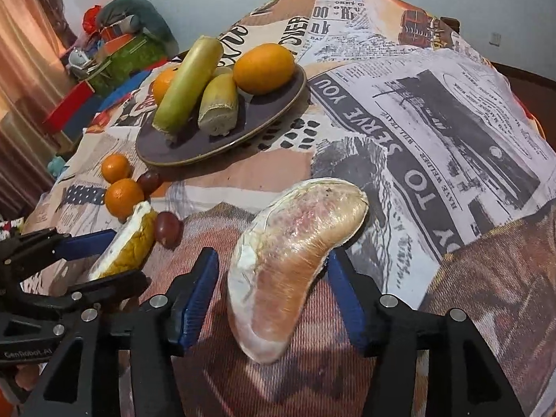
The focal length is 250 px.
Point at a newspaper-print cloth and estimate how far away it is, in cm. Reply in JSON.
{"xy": [403, 112], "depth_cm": 17.5}
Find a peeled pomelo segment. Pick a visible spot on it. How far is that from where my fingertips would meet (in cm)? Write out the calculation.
Where the fingertips would meet: at (273, 262), depth: about 12.9 cm
Peeled pomelo segment: at (283, 249), depth: about 11.2 cm
Ahead = object depth - fingertip depth = 11.2 - 12.9 = -1.7 cm
Right of the fingertips: about 0.5 cm
Down from the fingertips: about -1.1 cm
Straight-line distance = sqrt(ahead^2 + right^2 + down^2) = sqrt((-1.7)^2 + 0.5^2 + (-1.1)^2) = 2.1 cm
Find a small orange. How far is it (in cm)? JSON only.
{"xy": [124, 193], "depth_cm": 17.9}
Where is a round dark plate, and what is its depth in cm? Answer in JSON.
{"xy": [257, 110], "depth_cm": 22.6}
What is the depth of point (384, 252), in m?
0.115
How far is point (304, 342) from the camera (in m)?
0.098
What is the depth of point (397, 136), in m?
0.160
